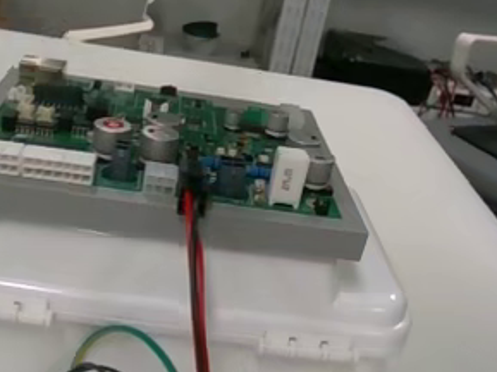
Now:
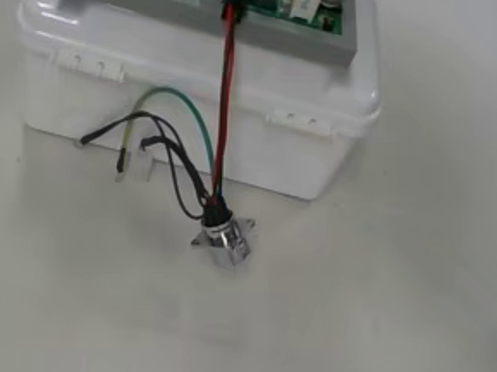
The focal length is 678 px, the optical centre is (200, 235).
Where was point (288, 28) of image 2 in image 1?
[269, 217]
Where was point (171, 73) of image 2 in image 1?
[117, 301]
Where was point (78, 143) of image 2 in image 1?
out of view
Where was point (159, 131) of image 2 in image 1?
out of view
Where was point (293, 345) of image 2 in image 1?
out of view
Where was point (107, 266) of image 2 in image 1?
out of view
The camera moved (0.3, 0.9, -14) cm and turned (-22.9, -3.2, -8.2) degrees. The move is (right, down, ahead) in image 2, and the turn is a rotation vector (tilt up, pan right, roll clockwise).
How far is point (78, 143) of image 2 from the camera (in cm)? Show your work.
Same point in image 1: out of view, so can't triangulate
Estimated depth ≈ 51.2 cm
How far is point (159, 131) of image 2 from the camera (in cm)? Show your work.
Same point in image 1: out of view, so can't triangulate
Estimated depth ≈ 48.2 cm
